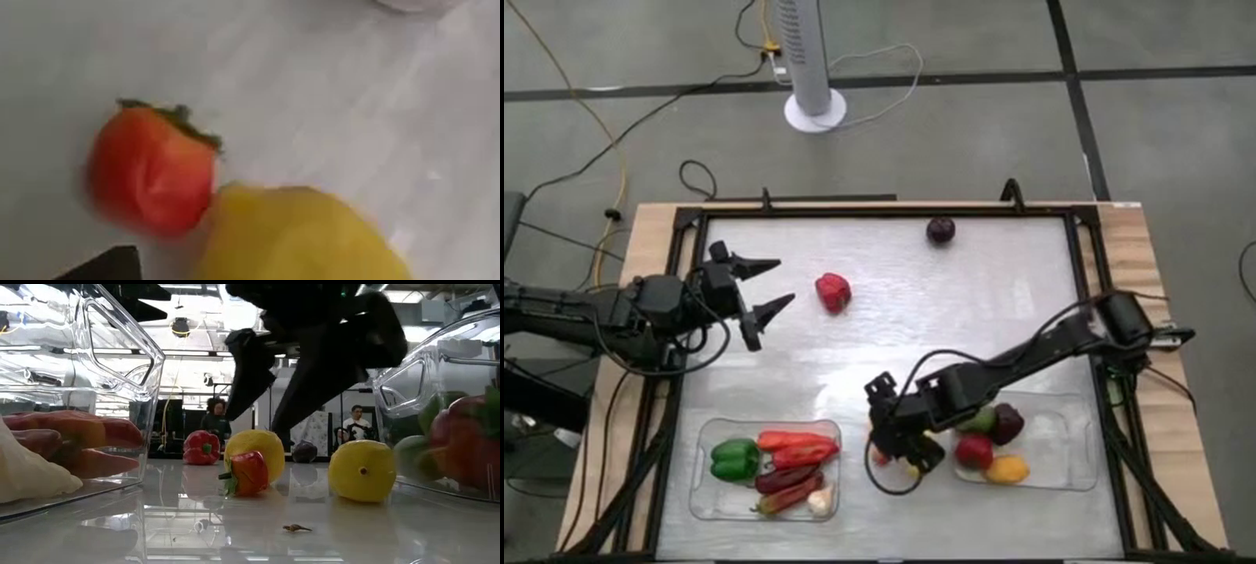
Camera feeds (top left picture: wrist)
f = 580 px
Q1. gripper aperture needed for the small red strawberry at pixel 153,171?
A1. 0.030 metres

